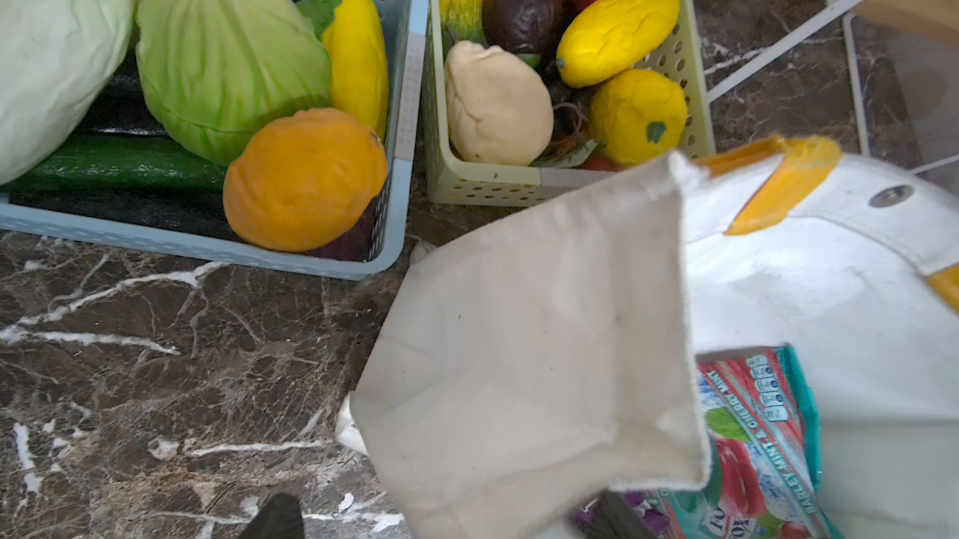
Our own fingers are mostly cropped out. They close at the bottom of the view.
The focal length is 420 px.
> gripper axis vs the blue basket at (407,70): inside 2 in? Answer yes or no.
No
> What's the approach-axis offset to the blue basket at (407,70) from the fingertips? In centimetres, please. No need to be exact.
22 cm
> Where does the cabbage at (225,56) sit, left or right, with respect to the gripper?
Left
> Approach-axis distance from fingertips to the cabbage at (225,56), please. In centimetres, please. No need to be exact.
17 cm
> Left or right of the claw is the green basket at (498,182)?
Right
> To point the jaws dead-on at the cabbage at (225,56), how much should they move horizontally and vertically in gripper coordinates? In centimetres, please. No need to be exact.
10 cm to the left; 9 cm up
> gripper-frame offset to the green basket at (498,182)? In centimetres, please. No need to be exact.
4 cm to the right; 2 cm up; 20 cm forward
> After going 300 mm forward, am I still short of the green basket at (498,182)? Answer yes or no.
No
